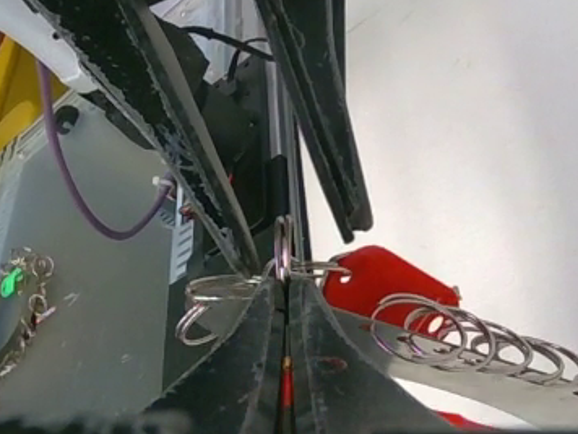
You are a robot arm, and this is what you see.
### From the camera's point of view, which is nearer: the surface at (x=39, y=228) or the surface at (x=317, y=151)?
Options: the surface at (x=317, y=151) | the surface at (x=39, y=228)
the surface at (x=317, y=151)

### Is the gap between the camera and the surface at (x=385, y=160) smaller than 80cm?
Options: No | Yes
Yes

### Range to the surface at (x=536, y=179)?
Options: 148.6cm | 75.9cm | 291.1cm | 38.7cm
38.7cm

